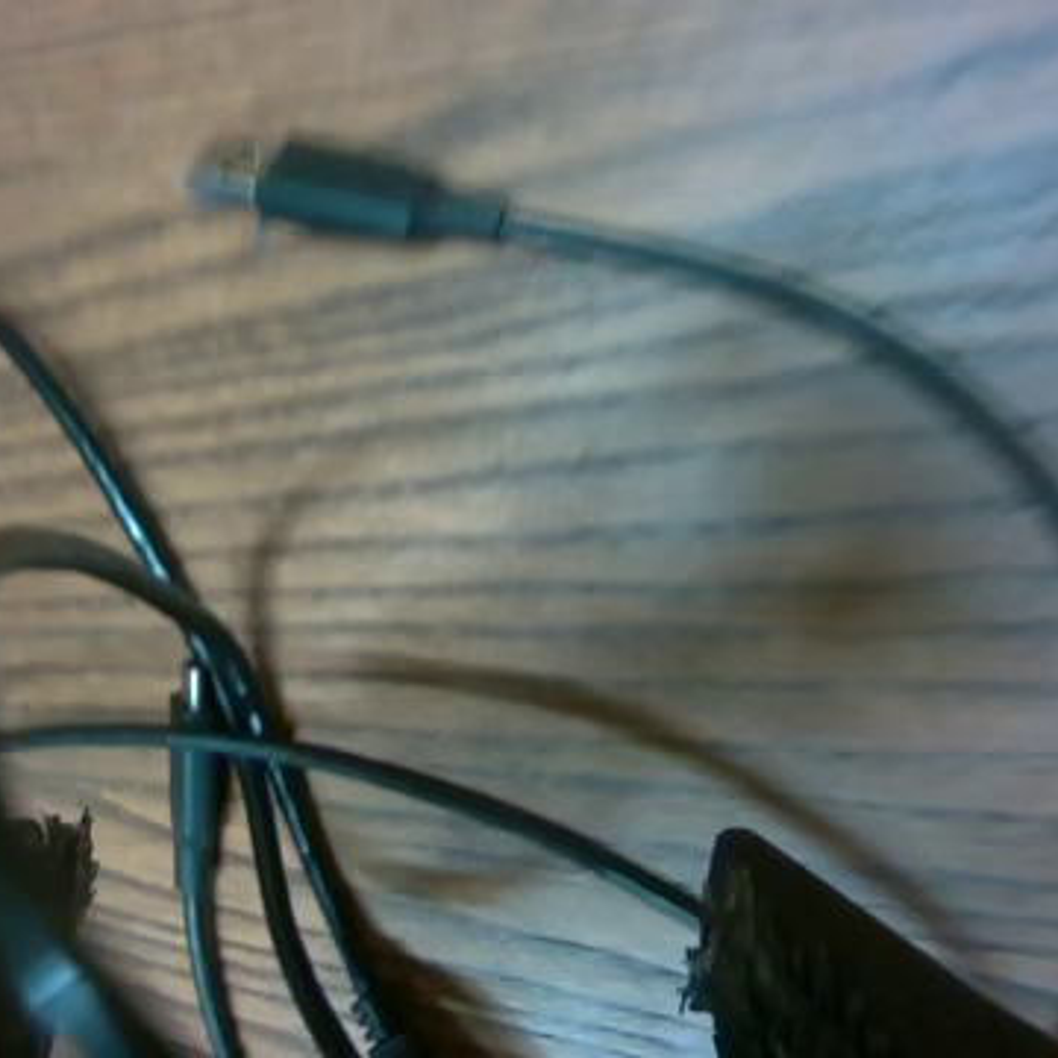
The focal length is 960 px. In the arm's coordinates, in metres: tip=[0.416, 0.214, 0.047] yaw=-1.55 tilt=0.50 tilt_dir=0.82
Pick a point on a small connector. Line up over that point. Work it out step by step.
Small connector: pixel (330, 189)
Where the gripper would land: (531, 723)
Offset right in the picture ≈ -0.029 m
Offset up in the picture ≈ 0.080 m
Picture right, in the arm's axes = (cos(yaw), sin(yaw)) = (cos(-1.55), sin(-1.55)) = (0.021, -1.000)
Picture up, in the arm's axes = (-sin(yaw), cos(yaw)) = (1.000, 0.021)
Move = offset right × picture right + offset up × picture up = -0.029 × (0.021, -1.000) + 0.080 × (1.000, 0.021) = (0.079, 0.031) m
Goal = tip + move = (0.416, 0.214) + (0.079, 0.031) = (0.495, 0.245) m
Length of the move = √(0.079² + 0.031²) = 0.085 m
Lined up already (within 0.02 m)? 0.085 ≥ 0.02, so no
